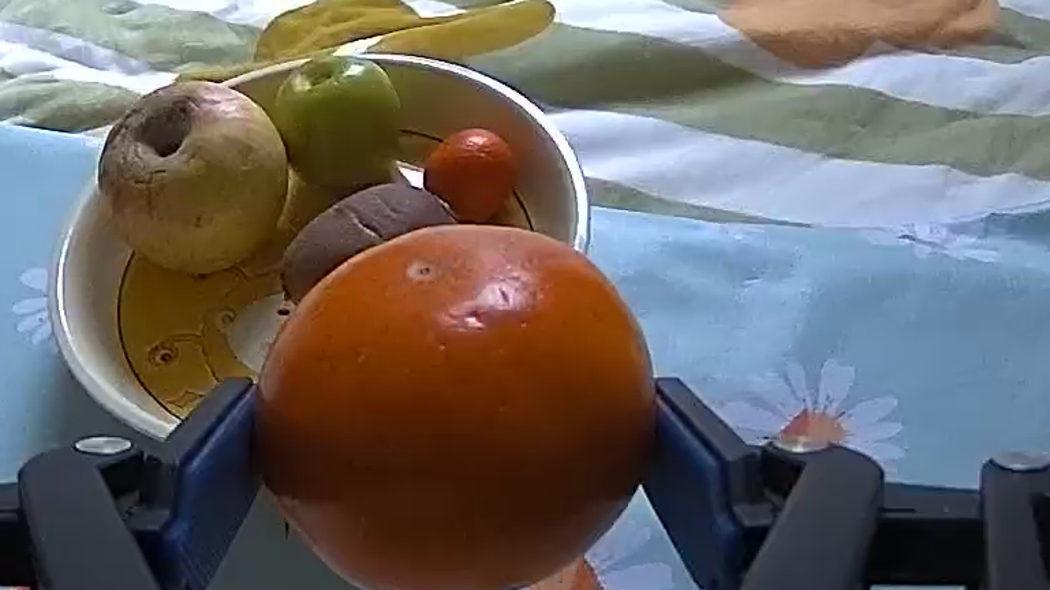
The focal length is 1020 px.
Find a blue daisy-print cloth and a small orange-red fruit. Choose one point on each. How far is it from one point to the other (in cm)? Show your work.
Blue daisy-print cloth: pixel (911, 314), depth ≈ 34.4 cm
Small orange-red fruit: pixel (474, 171), depth ≈ 38.1 cm
Offset across the image ≈ 16.9 cm
Depth offset = 38.1 - 34.4 = 3.7 cm
Straight-line distance = √(offset across the image² + depth offset²) = √(16.9² + 3.7²) = 17.3 cm
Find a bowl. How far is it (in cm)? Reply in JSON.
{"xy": [85, 314], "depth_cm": 35.9}
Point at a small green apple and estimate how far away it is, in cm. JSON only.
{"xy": [337, 116], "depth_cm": 39.3}
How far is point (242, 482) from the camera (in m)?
0.120
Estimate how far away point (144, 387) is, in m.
0.347
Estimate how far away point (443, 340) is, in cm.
11.7
